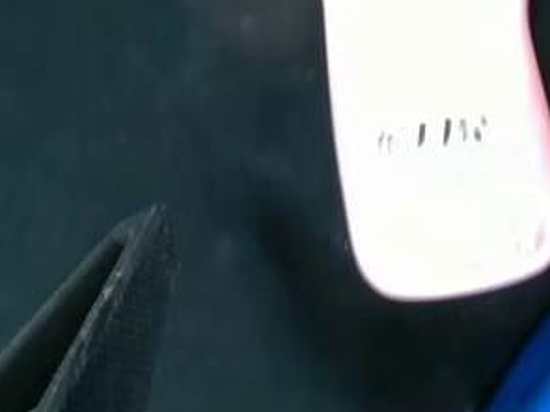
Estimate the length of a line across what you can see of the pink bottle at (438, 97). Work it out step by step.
True size ≈ 4.7 cm
Edges: (331, 105), (543, 91)
Apparent size = √((543 − 331)² + (105 − 91)²) = 212 px
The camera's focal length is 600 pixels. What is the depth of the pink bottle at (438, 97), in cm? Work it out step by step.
Distance from the camera = focal length × true size / apparent size = 600 × 4.7 / 212 = 13.3 cm
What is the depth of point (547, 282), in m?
0.178
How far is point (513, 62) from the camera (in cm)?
12.8
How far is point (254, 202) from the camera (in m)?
0.167
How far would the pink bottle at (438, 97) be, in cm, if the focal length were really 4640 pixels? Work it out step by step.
Distance from the camera = focal length × true size / apparent size = 4640 × 4.7 / 212 = 102.9 cm
